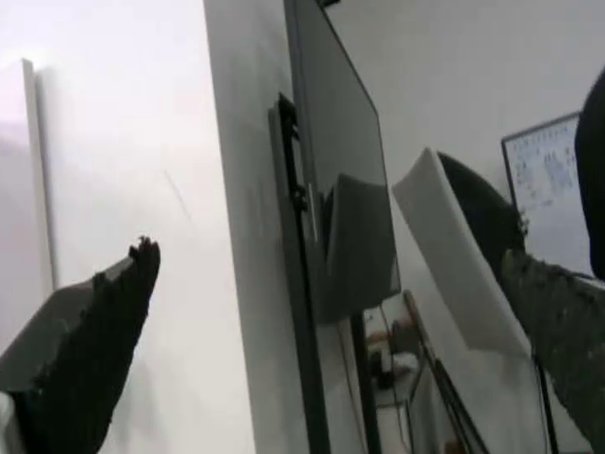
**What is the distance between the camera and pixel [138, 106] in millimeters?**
1024 mm.

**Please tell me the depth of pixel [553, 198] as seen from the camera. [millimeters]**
2576 mm.

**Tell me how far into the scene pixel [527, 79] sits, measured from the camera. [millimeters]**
3025 mm.

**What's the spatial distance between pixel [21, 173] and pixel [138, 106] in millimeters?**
388 mm.

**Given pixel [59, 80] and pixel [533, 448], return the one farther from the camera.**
Pixel [533, 448].

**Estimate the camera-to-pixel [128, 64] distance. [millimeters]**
1046 mm.

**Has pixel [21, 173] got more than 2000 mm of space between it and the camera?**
No.

